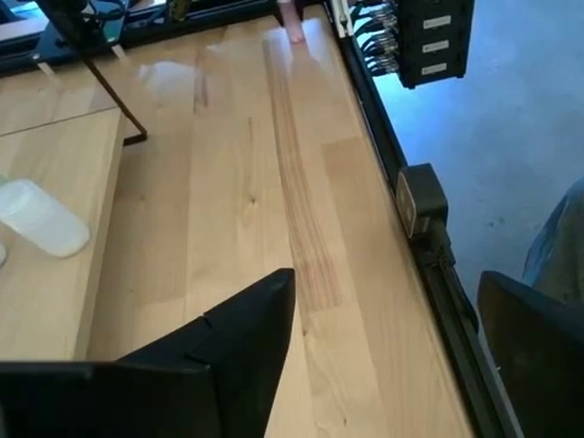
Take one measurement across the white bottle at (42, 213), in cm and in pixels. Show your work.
Real span ≈ 3.5 cm
Edges: (25, 237), (54, 198)
Apparent span = √((54 − 25)² + (237 − 198)²) = 49 px
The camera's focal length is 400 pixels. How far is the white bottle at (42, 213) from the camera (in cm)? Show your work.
Depth = focal length × real span ÷ apparent span = 400 × 3.5 ÷ 49 = 28.6 cm
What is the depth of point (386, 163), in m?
0.391
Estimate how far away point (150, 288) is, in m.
0.340
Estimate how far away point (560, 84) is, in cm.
159.0
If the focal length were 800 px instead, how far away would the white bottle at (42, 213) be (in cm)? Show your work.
Depth = focal length × real span ÷ apparent span = 800 × 3.5 ÷ 49 = 57.1 cm
